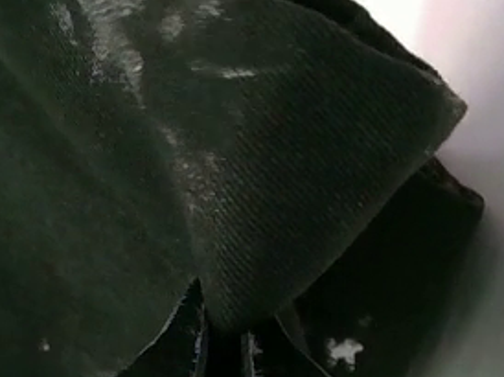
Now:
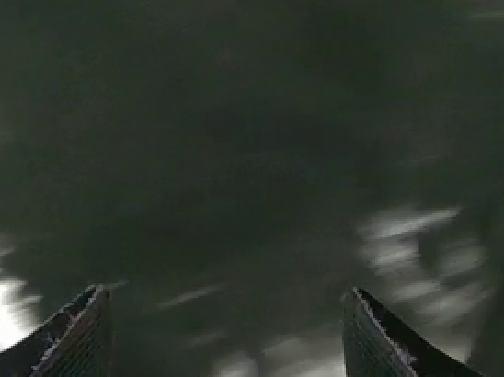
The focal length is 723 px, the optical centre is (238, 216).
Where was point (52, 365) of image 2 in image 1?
on the gripper
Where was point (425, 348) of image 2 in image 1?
on the gripper
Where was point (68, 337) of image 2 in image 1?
on the gripper
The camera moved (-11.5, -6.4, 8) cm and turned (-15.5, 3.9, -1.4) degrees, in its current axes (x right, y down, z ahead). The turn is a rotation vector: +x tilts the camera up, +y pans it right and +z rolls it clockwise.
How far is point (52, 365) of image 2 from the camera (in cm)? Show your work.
Match in image 1: it moves with the camera, so can't triangulate
Depth by eye ~ 10.2 cm
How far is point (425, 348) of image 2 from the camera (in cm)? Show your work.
Match in image 1: it moves with the camera, so can't triangulate
Depth by eye ~ 11.0 cm
